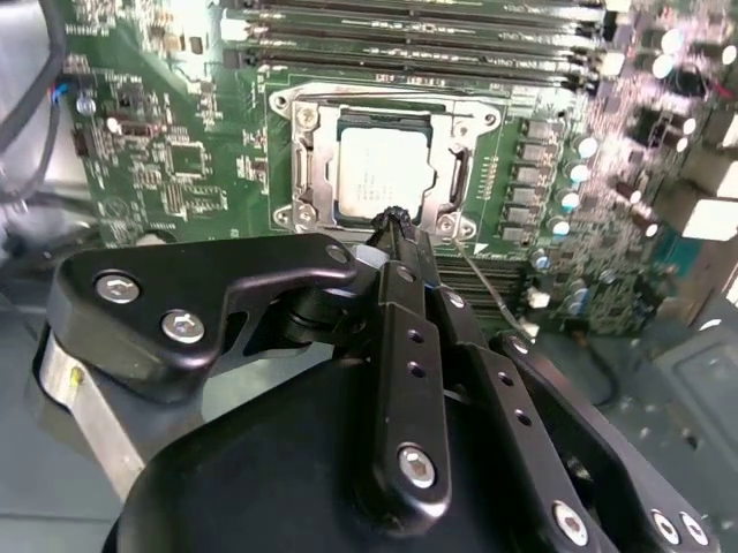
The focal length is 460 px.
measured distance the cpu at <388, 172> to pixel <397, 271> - 9.9 cm
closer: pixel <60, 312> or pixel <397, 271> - Pixel <60, 312>
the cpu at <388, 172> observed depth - 21.2 cm
